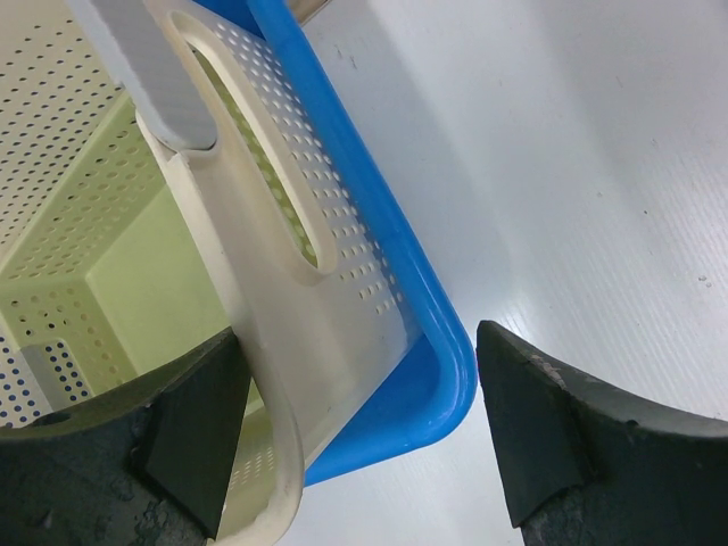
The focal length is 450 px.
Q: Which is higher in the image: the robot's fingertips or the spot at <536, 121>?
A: The spot at <536, 121> is higher in the image.
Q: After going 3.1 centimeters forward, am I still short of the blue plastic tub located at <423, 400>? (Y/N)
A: N
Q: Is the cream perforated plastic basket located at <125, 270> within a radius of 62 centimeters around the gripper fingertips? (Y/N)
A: Y
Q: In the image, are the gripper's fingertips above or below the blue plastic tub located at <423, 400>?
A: The gripper's fingertips appear above the blue plastic tub located at <423, 400> in the image.
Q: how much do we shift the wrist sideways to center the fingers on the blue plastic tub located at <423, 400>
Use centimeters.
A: That's 3.0 centimeters to the right.
